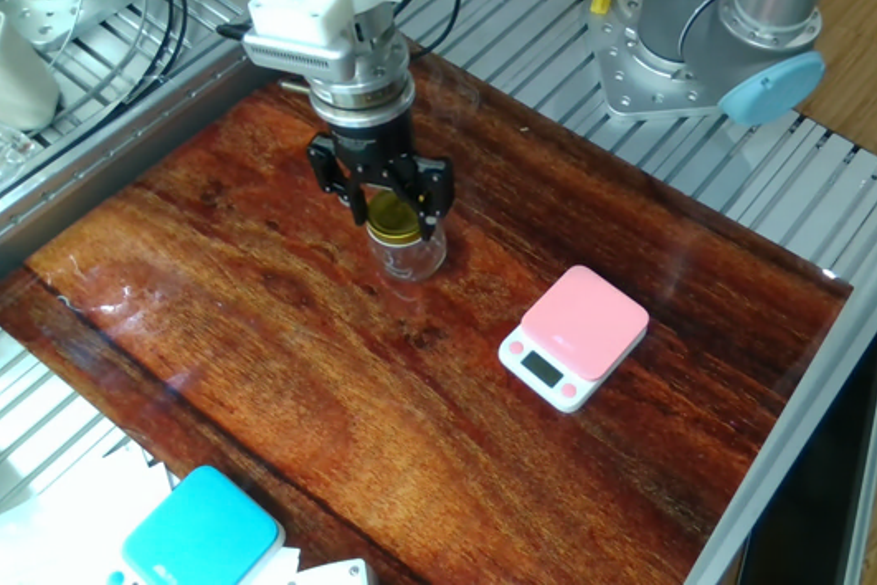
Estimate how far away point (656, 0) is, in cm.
93.7
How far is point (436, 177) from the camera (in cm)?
69.2
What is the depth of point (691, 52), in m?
0.91
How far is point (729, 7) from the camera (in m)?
0.83
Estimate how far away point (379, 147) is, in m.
0.66
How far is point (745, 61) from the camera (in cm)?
84.0
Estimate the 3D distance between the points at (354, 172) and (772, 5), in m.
0.46
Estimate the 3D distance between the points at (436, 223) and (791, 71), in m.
0.42
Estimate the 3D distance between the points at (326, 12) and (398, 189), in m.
0.19
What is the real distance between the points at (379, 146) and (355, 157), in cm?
2.6
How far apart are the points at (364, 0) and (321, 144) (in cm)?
19.0
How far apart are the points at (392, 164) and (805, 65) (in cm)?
46.6
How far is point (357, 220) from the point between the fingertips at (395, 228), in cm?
3.9
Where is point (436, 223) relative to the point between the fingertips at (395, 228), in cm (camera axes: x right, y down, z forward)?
4.6, -0.3, -2.4
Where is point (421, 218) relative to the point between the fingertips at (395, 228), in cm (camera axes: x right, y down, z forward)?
3.3, -0.6, -4.3
